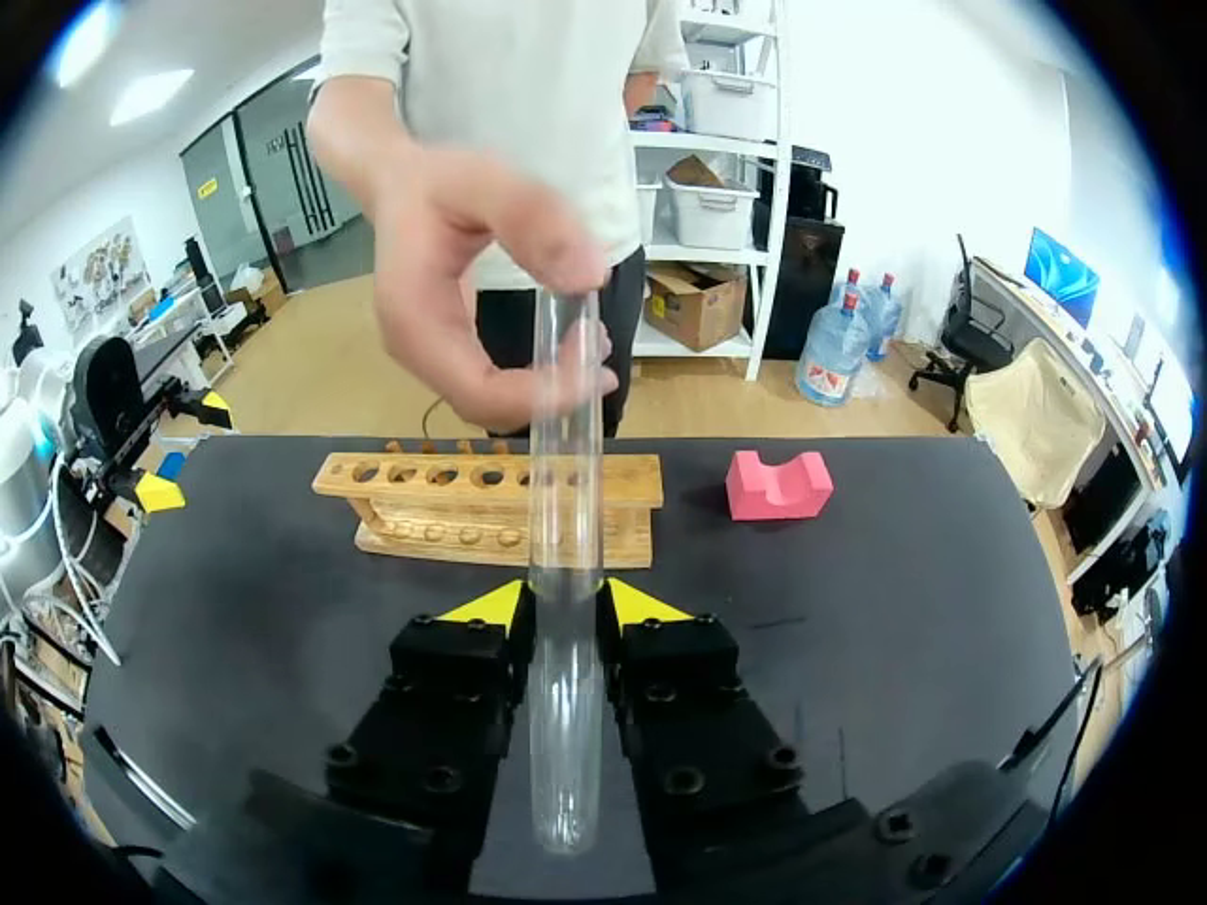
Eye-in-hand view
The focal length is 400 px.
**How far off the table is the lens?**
It's 266 mm up.

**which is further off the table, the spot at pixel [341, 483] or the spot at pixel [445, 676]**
The spot at pixel [445, 676] is higher.

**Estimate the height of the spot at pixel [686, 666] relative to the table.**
Its height is 184 mm.

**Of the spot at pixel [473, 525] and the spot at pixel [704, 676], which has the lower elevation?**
The spot at pixel [473, 525] is lower.

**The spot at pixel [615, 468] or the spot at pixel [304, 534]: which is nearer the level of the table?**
It's the spot at pixel [304, 534].

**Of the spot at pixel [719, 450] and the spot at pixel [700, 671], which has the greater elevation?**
The spot at pixel [700, 671] is higher.

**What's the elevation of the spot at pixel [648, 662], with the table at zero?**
Its height is 186 mm.

